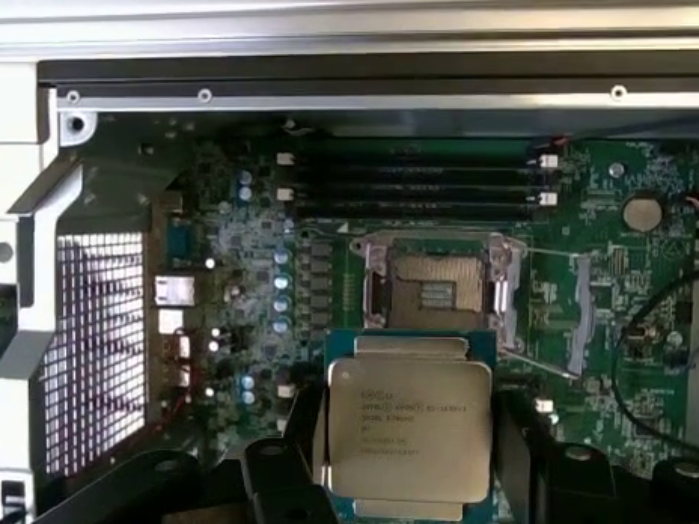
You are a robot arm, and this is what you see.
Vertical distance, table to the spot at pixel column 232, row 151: 0.7 inches
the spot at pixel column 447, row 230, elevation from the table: 0.8 inches
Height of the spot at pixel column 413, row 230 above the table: 0.8 inches
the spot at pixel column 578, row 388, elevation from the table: 0.6 inches
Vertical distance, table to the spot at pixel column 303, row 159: 0.9 inches
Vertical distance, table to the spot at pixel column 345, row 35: 0.0 inches
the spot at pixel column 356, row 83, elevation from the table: 6.7 inches
